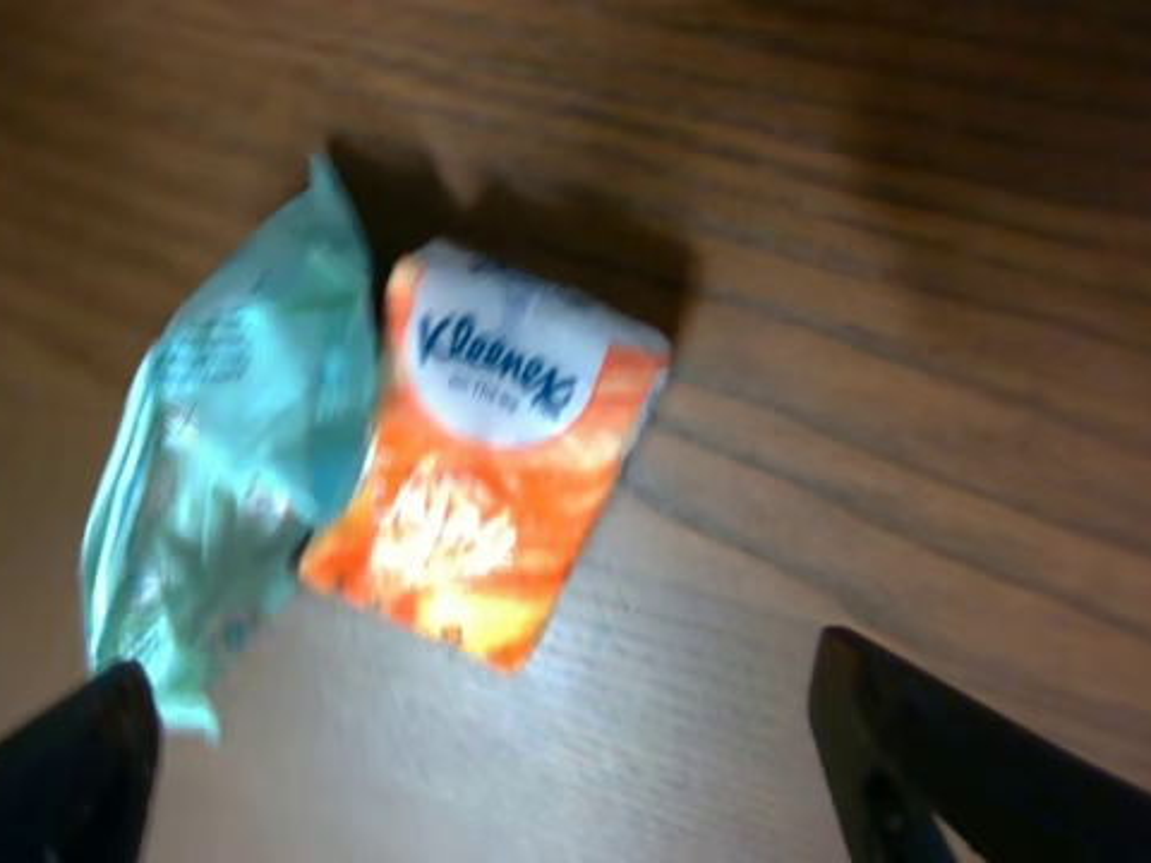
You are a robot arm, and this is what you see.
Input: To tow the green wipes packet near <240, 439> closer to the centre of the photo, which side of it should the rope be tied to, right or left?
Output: Right
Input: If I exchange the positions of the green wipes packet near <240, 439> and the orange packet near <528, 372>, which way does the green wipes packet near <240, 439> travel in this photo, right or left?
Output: Right
